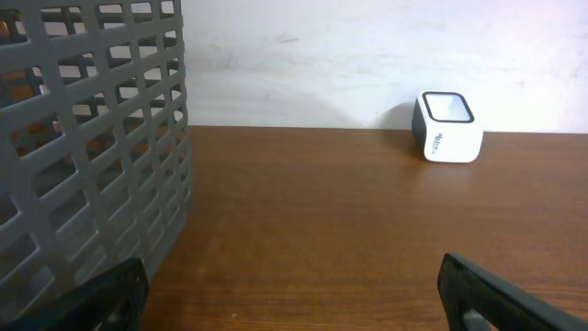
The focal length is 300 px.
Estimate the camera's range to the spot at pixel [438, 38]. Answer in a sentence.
The spot at pixel [438, 38] sits 540 mm from the camera.

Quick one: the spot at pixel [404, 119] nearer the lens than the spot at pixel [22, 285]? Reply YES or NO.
NO

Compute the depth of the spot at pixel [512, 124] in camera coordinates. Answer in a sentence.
The camera is separated from the spot at pixel [512, 124] by 614 mm.

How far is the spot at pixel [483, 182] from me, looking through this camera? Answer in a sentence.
Looking through the camera, the spot at pixel [483, 182] is about 453 mm away.

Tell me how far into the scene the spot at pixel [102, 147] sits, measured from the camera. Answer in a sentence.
Along the camera's viewing axis, the spot at pixel [102, 147] is 200 mm out.

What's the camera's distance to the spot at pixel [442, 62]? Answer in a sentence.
From where the picture was taken, the spot at pixel [442, 62] is about 560 mm away.

